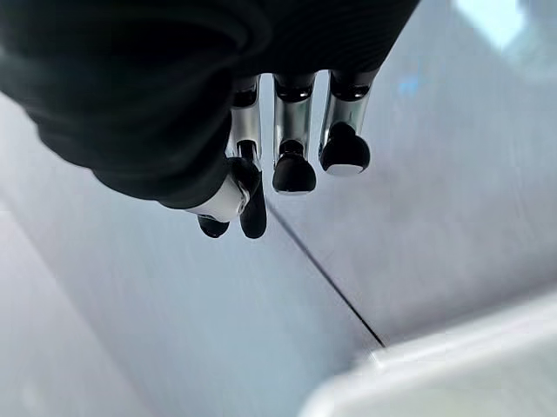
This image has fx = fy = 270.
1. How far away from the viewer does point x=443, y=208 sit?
~31.3 centimeters.
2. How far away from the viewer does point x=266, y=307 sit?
~48.0 centimeters.
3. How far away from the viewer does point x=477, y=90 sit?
~27.5 centimeters.
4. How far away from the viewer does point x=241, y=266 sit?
~48.8 centimeters.
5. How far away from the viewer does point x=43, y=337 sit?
~60.3 centimeters.
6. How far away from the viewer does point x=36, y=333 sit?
~60.2 centimeters.
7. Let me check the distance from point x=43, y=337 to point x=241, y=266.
~49.3 centimeters.
